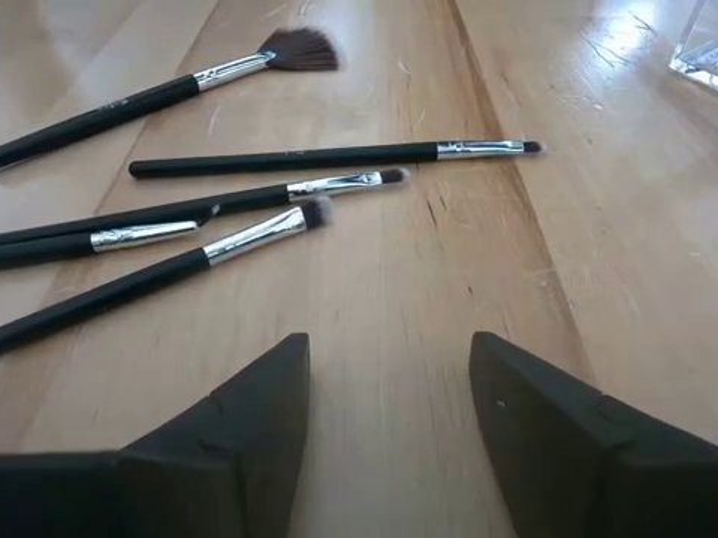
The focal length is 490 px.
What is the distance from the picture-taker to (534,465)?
0.078 m

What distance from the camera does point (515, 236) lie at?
0.144 meters

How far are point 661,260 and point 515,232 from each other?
0.132ft

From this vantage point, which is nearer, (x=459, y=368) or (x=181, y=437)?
(x=181, y=437)

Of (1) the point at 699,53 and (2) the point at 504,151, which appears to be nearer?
(2) the point at 504,151

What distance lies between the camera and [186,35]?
0.245 metres

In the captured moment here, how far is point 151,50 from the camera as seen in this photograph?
234 mm

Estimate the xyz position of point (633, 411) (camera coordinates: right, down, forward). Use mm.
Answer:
(40, 21, 71)

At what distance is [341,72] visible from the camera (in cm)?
21.4

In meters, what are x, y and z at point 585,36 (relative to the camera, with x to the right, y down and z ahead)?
(0.108, -0.111, 0.233)

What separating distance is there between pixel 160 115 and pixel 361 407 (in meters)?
0.149

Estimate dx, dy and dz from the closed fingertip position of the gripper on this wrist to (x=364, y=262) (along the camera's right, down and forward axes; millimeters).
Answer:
(-7, -21, 29)

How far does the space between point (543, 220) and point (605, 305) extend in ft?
0.109

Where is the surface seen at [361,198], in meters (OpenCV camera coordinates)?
(0.001, -0.023, 0.157)

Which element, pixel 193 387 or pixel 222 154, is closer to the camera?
pixel 193 387

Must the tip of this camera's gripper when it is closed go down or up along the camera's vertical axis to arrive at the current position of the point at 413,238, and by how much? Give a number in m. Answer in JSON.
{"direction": "up", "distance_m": 0.028}

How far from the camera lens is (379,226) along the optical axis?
0.148m

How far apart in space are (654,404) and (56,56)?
28.2cm

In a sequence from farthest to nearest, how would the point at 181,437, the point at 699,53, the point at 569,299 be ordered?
the point at 699,53 → the point at 569,299 → the point at 181,437

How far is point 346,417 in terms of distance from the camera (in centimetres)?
10.8

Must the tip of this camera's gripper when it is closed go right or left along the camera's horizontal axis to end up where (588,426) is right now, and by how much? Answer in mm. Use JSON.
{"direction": "right", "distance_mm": 23}

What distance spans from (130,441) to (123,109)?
0.454 feet

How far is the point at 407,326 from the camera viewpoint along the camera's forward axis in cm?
12.4

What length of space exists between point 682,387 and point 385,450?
70 mm

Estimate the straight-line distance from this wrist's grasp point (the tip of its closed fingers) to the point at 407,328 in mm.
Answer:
15

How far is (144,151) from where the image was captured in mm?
177

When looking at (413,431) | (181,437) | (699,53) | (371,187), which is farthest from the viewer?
(699,53)
